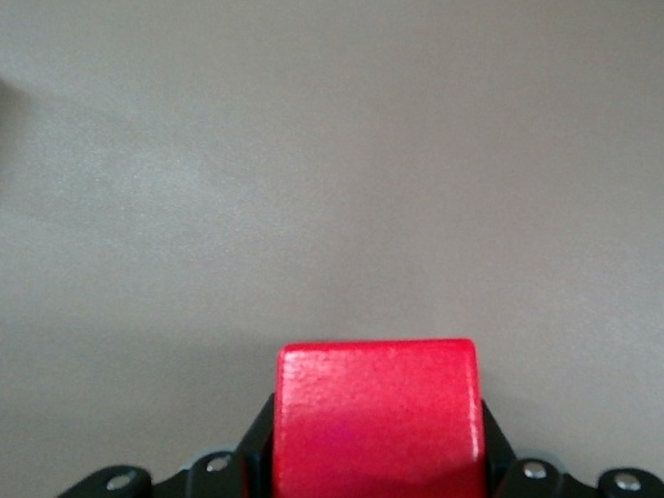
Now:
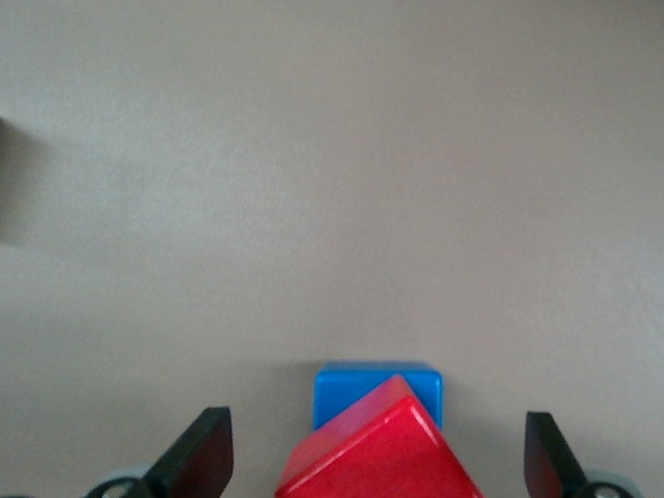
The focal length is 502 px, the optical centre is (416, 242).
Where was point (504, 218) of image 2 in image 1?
[526, 192]
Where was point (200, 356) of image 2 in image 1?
[193, 331]
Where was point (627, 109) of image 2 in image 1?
[654, 84]
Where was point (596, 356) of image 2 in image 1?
[624, 343]
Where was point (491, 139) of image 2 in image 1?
[513, 110]
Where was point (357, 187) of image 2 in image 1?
[369, 154]
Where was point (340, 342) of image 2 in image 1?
[348, 320]
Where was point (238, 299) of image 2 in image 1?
[237, 270]
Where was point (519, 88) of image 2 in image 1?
[543, 58]
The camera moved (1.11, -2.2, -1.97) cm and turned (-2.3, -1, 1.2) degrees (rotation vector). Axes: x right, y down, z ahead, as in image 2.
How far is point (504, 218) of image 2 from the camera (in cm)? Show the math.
Match in image 1: (526, 192)
Lens distortion: small
With the camera's turn undone = (526, 192) rotated by (2.3, 1, -1.2) degrees = (534, 169)
Shift in y = 169 − 218 = -49 px
Pixels from centre = 169 − 242 = -73 px
Depth = (focal length × move down − pixels from centre × move ahead) ÷ shift = (502 × (-2.2) − (-73) × (-1.97)) ÷ (-49) = (-1104.4 − 143.81) ÷ (-49) = -1248.21 ÷ (-49) = 25.5 cm
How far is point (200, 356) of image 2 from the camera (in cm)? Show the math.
Match in image 1: (193, 331)
Lens distortion: small
With the camera's turn undone = (193, 331) rotated by (2.3, 1, -1.2) degrees = (206, 314)
Shift in y = 314 − 356 = -42 px
Pixels from centre = 314 − 242 = 72 px
Depth = (focal length × move down − pixels from centre × move ahead) ÷ shift = (502 × (-2.2) − 72 × (-1.97)) ÷ (-42) = (-1104.4 − (-141.84)) ÷ (-42) = -962.56 ÷ (-42) = 22.9 cm
